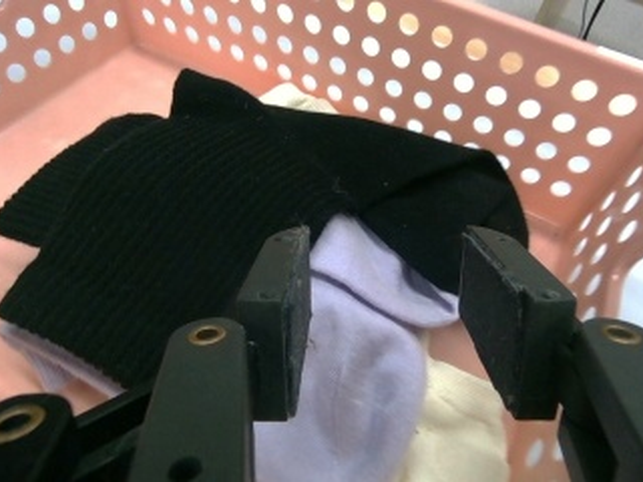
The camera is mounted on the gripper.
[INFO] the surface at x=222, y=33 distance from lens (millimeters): 228
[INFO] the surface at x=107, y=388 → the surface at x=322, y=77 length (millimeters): 164
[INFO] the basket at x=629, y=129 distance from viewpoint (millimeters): 163
